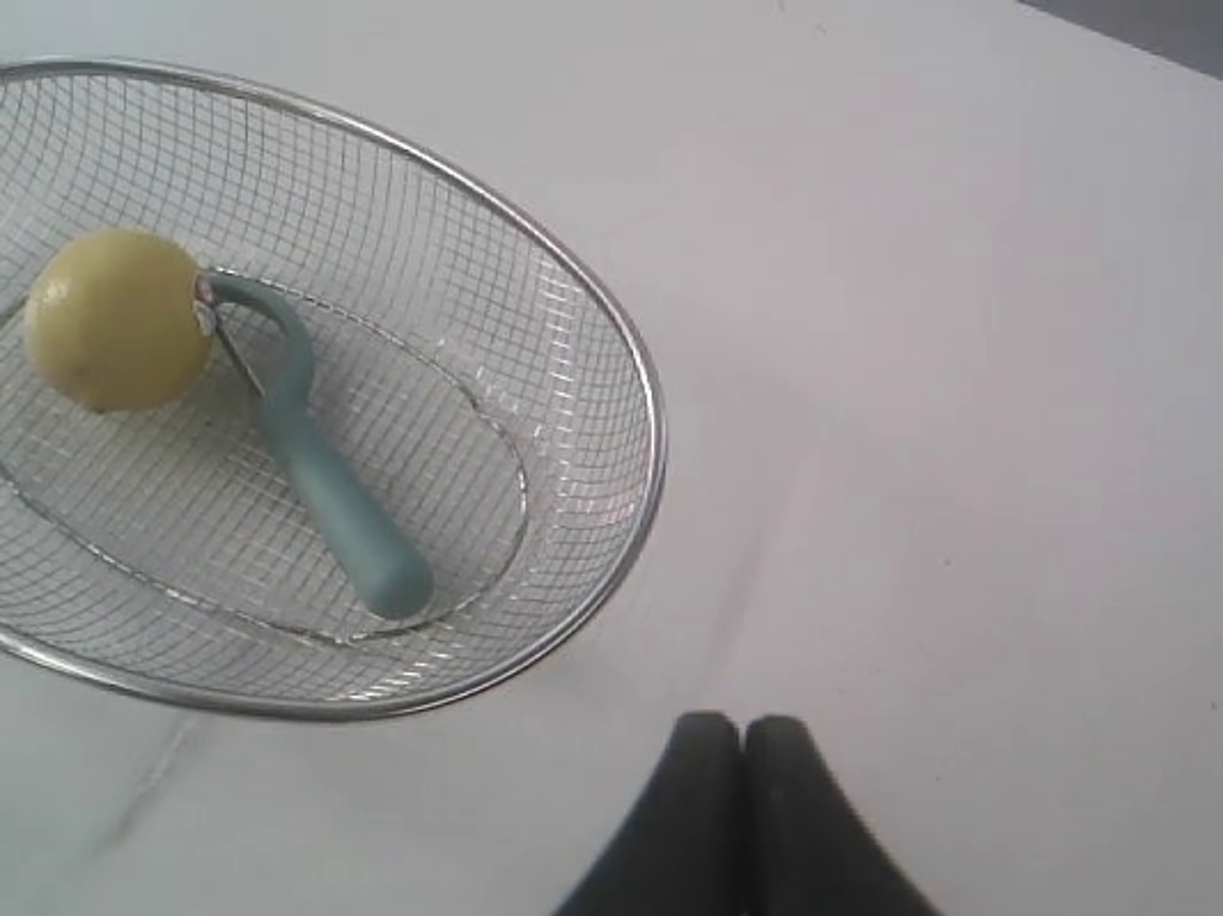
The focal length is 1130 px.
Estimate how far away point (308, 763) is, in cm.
38.5
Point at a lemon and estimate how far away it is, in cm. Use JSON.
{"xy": [115, 334], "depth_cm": 37.0}
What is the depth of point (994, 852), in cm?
40.6
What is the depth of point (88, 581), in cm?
39.6
